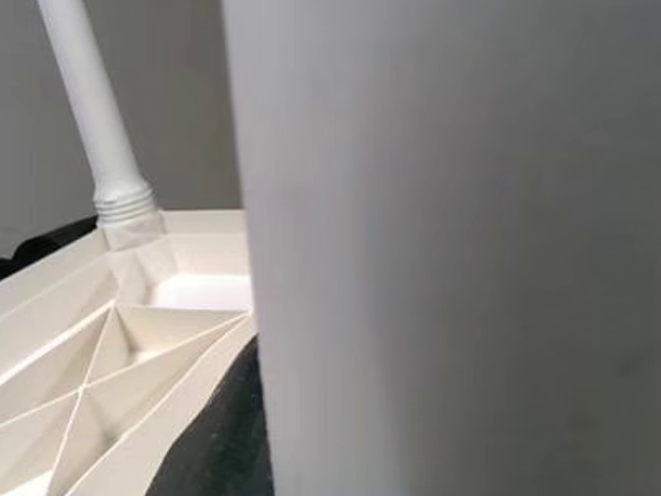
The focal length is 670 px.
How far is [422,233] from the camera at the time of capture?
0.156 feet

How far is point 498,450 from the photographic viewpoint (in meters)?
0.052

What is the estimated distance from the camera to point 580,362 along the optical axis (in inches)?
1.91

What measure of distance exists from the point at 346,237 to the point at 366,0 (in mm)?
17

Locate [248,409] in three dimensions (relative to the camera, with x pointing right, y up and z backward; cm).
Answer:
(-0.8, -1.7, -7.1)

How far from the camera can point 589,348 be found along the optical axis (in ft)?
0.158

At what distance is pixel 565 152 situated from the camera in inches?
1.71

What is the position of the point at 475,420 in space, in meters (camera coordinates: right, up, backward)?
(0.011, -0.014, -0.052)

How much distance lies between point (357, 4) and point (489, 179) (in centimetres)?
1.5

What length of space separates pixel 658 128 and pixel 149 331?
0.395m

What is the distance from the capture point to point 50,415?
341mm

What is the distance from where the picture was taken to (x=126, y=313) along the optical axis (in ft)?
1.393

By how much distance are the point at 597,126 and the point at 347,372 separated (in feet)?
0.089

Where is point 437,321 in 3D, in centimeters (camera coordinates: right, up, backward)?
(0.8, -0.6, -5.0)

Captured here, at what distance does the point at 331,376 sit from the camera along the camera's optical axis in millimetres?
56

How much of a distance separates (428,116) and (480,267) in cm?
1.1

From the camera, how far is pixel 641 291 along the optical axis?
46 millimetres

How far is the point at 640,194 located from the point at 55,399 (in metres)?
0.381
